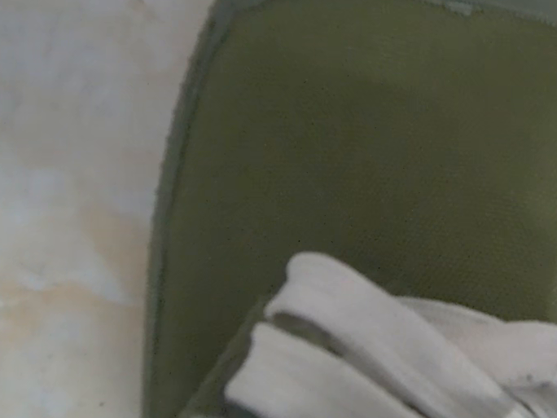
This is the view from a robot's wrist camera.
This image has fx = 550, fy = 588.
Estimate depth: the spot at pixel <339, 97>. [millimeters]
107 millimetres.
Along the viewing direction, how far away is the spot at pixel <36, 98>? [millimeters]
139 millimetres.
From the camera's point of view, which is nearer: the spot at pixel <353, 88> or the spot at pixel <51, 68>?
The spot at pixel <353, 88>.
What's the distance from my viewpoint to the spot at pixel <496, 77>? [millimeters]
103 millimetres.
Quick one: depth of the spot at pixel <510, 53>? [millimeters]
102 millimetres.
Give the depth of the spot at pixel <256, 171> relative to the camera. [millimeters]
113 millimetres.
